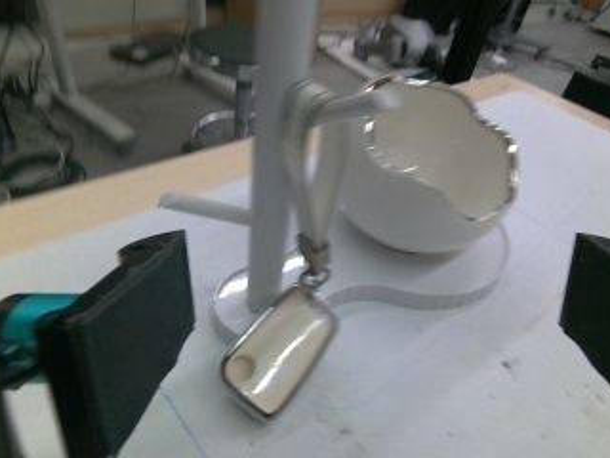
Comparing how far pixel <220, 226> and pixel <271, 69> are from the camera, the farther is pixel <220, 226>.
The depth of pixel <52, 245> is 28.0 centimetres.
Pixel <553, 25> is at a depth of 374.9 centimetres.
Measured point to point, pixel <52, 245> and pixel <63, 224> are 4.4 centimetres apart.
Pixel <40, 83> sits deeper in the scene than pixel <372, 342>, by 148.0 centimetres.
Pixel <63, 224> is at a depth of 31.9 centimetres.
The distance of pixel <553, 25> from pixel <372, 342> is about 465.8 centimetres.
